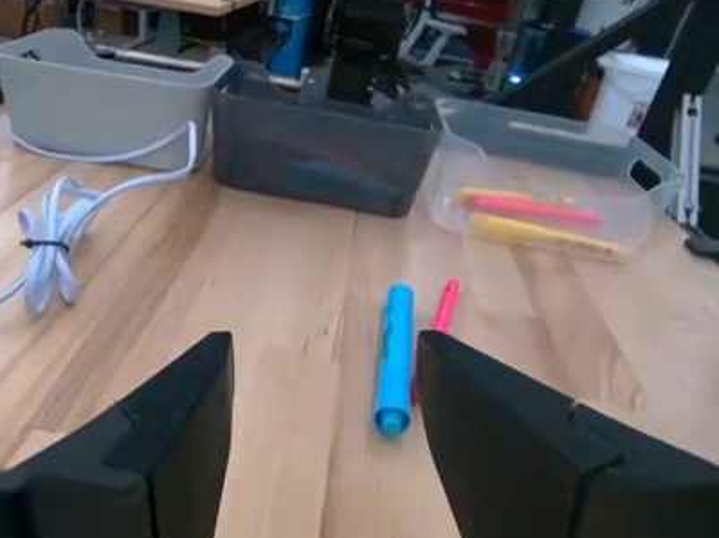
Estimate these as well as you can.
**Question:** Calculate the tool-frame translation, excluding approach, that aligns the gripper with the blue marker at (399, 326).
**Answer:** Right by 6.2 centimeters; down by 10.0 centimeters

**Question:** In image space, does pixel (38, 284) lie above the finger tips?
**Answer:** Yes

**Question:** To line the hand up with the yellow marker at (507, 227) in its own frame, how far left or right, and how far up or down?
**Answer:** Right by 18.8 centimeters; down by 9.0 centimeters

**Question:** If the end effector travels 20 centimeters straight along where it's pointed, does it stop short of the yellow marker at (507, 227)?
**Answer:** Yes

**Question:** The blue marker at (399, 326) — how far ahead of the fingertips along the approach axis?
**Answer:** Around 21.7 centimeters

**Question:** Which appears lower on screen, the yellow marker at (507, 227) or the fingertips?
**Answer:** The fingertips

